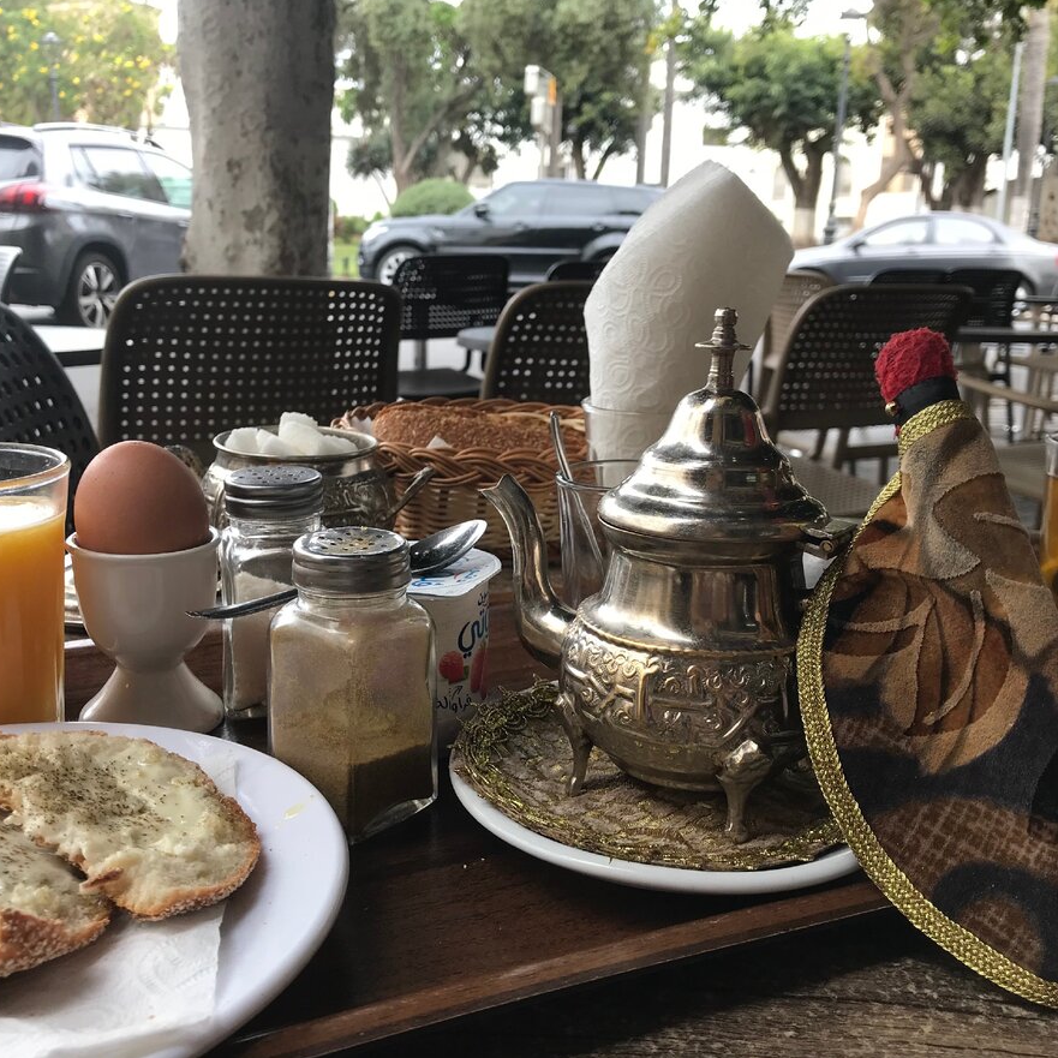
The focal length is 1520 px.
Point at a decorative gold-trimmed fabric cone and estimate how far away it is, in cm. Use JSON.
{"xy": [962, 727], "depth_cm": 41.1}
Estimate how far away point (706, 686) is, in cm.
42.4
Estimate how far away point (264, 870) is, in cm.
40.2
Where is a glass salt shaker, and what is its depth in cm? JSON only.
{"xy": [356, 680], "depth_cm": 45.0}
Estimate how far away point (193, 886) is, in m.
0.385
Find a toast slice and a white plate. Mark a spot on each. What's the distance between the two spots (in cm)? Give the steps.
Toast slice: pixel (115, 813), depth ≈ 41.8 cm
White plate: pixel (652, 873), depth ≈ 41.0 cm
Gap in the image plane ≈ 14.8 cm
Depth gap = 41.8 - 41.0 = 0.8 cm
Straight-line distance = sqrt(gap in the image plane^2 + depth gap^2) = sqrt(14.8^2 + 0.8^2) = 14.8 cm
